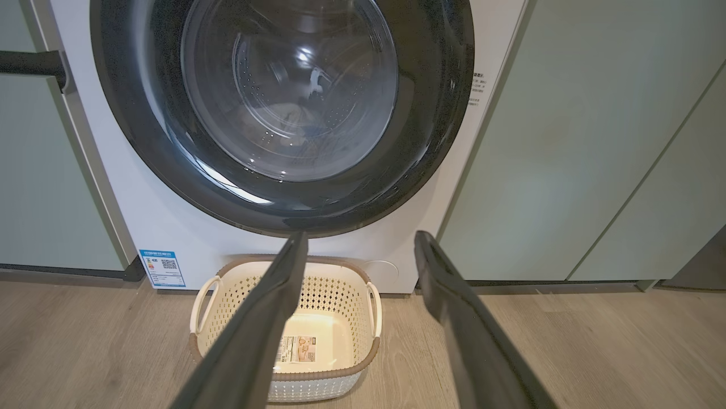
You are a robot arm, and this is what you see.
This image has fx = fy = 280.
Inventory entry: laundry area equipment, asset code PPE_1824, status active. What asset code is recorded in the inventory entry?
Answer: PPE_1824
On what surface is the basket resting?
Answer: On the wood-look floor
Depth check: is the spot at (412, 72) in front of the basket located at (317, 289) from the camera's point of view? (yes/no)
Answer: yes
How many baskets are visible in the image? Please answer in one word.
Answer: One
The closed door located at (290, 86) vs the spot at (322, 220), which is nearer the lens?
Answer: Between the closed door located at (290, 86) and the spot at (322, 220), the lens is nearest to the closed door located at (290, 86).
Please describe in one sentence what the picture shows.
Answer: A gripper's two dark fingers extend toward a white front-loading washing machine with a pale plastic basket on the wood-look floor in front of it.
